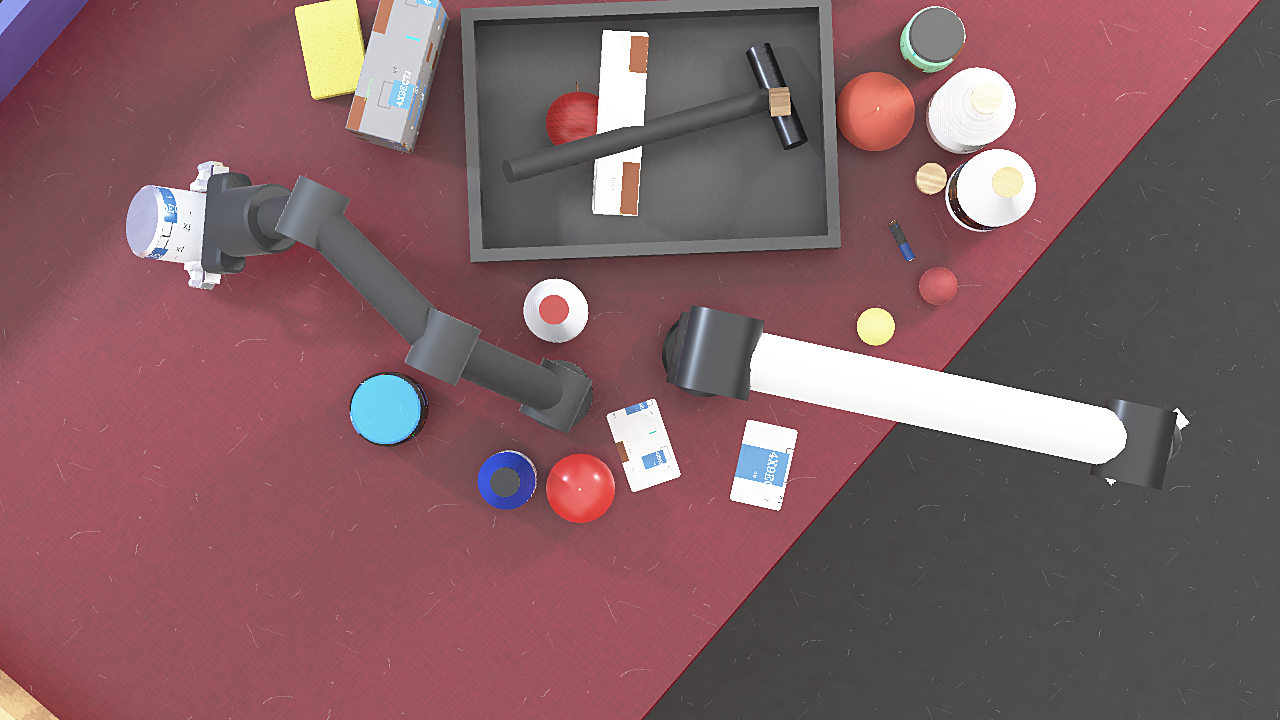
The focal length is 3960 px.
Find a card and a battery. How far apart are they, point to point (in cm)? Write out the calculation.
Card: pixel (643, 445), depth ≈ 413.7 cm
Battery: pixel (901, 240), depth ≈ 412.7 cm
Gap in the image plane ≈ 34.3 cm
Depth gap = 413.7 - 412.7 = 1.0 cm
Straight-line distance = √(gap in the image plane² + depth gap²) = √(34.3² + 1.0²) = 34.3 cm
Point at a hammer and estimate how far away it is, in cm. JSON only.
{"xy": [670, 125], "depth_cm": 405.1}
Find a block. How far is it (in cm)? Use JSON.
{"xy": [779, 102], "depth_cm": 407.4}
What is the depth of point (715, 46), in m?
4.135
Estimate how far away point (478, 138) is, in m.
4.074
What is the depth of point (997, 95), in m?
3.837
